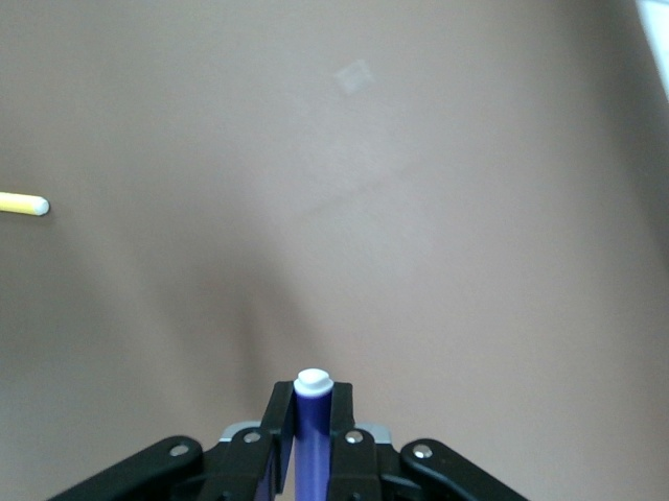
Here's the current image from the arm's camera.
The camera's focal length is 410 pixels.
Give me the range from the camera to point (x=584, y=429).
16.2 in
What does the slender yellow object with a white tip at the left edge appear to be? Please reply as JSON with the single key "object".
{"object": "pen or marker"}
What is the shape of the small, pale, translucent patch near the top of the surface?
Roughly square
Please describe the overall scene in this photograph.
A black robotic gripper at the bottom of the view holds an upright, dark-coloured object with a white end between its jaws. Behind it is a plain, greyish-beige surface with soft shadows and a small pale patch. Part of another slender object enters from the left edge, and a bright area is visible in the upper right corner.
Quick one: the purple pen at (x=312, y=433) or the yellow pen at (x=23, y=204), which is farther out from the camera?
The yellow pen
